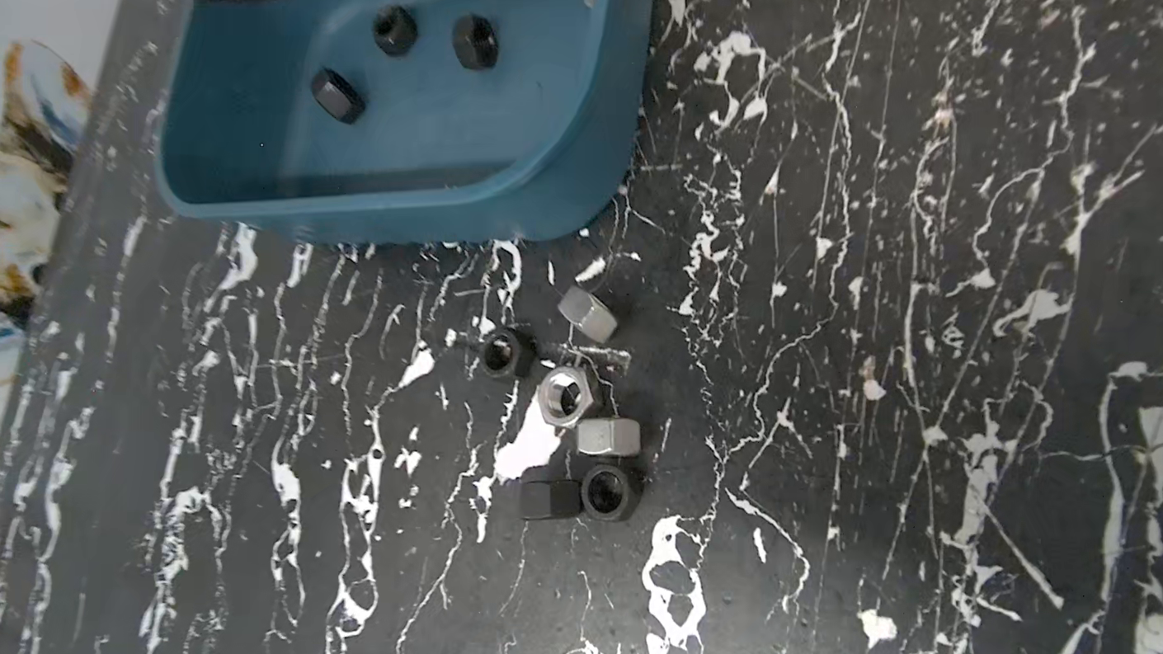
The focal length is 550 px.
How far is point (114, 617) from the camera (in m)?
0.331
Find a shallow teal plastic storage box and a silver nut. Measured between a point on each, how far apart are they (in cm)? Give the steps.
Shallow teal plastic storage box: pixel (476, 153), depth ~ 28.0 cm
Silver nut: pixel (581, 308), depth ~ 21.7 cm
Offset across the image ~ 9.9 cm
Depth offset = 28.0 - 21.7 = 6.3 cm
Total distance = sqrt(offset across the image**2 + depth offset**2) = sqrt(9.9**2 + 6.3**2) = 11.7 cm
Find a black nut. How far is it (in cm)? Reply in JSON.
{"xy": [476, 44], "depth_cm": 27.2}
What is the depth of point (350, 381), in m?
0.289
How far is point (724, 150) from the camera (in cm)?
23.0
